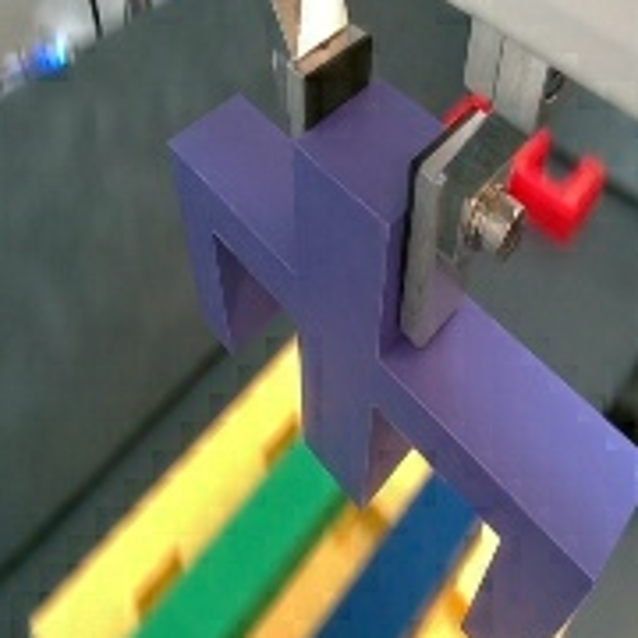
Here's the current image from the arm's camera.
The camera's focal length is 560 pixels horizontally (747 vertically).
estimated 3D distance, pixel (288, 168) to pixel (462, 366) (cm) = 8
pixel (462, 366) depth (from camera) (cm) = 14
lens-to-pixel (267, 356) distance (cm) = 49
